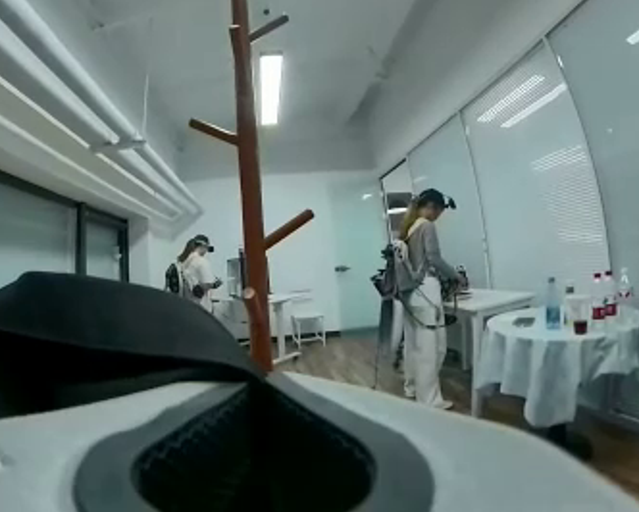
Question: What's the range from the camera to the point at 31,160, in m? Just the number.
Answer: 1.17

Question: What's the range from the camera to the point at 126,129, in m? Just the number.
Answer: 1.48

Question: What's the range from the camera to the point at 347,162, in m? Just the number.
Answer: 4.76

